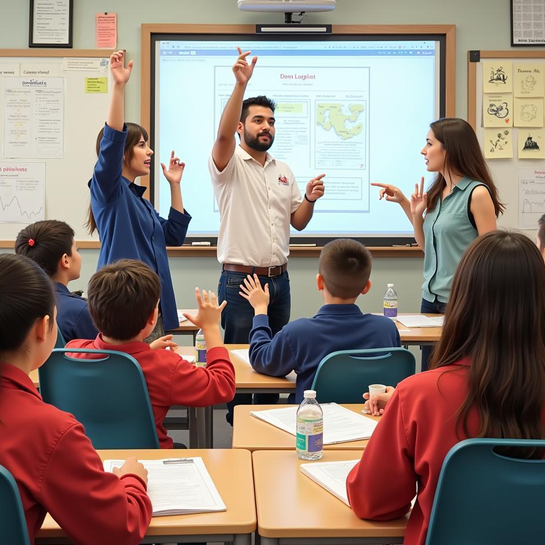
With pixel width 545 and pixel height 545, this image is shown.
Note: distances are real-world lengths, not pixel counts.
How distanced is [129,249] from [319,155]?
2.14m

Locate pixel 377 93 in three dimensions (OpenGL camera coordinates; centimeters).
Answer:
(73, 125, -466)

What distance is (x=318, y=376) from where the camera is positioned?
2066 millimetres

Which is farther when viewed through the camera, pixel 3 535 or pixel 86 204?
pixel 86 204

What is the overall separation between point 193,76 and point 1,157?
1.44 meters

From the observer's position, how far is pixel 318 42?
4578 millimetres

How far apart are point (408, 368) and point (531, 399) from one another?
0.97 m

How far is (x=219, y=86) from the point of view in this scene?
4.59 m

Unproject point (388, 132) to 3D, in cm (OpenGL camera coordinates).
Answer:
(81, 98, -468)

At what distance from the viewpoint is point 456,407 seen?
1.19 metres

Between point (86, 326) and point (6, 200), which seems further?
point (6, 200)

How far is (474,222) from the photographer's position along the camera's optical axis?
3.30m

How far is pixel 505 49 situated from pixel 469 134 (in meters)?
1.59

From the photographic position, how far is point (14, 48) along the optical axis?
4568 millimetres

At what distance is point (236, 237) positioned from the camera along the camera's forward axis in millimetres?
3649

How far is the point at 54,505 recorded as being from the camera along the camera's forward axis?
44.7 inches

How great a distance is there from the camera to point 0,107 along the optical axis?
15.1ft

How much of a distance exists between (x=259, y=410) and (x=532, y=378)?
101 centimetres

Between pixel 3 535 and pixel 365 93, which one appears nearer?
pixel 3 535

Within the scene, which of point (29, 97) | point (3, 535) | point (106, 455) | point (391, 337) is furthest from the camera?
point (29, 97)

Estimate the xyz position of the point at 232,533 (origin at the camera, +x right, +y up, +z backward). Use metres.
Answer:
(-0.07, -0.48, -1.24)

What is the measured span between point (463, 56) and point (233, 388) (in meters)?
3.56

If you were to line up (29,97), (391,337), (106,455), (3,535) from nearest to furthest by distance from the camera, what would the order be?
(3,535) < (106,455) < (391,337) < (29,97)
